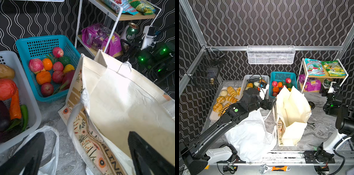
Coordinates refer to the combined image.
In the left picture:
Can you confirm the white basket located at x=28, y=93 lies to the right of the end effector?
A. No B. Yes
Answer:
A
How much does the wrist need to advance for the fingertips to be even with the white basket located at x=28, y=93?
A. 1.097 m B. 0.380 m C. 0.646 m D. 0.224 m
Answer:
D
